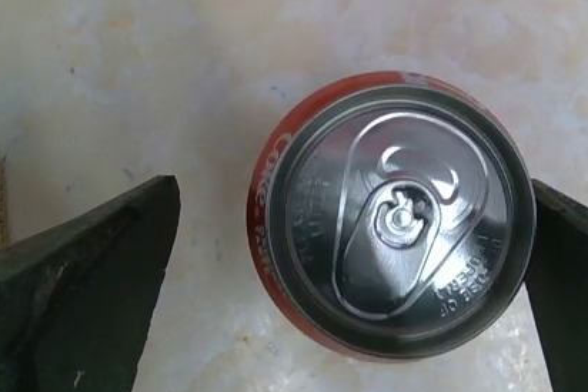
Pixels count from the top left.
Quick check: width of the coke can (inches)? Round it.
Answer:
The coke can: about 2 inches.
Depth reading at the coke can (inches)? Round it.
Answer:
The coke can sits about 4 inches away.
